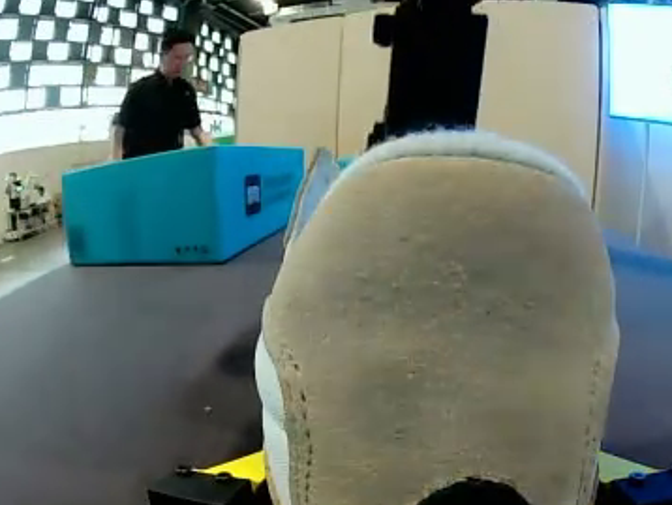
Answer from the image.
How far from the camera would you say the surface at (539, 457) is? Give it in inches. 2.4 in
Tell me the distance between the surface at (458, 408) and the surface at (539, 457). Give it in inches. 0.8 in
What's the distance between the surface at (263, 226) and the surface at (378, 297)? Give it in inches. 21.5 in
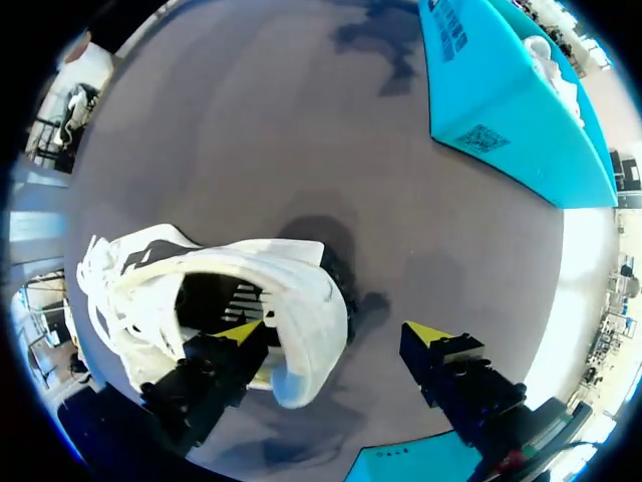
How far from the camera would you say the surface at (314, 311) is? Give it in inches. 3.4 in
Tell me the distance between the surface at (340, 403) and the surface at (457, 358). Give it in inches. 7.4 in
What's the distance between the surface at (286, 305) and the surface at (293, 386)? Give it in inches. 1.3 in
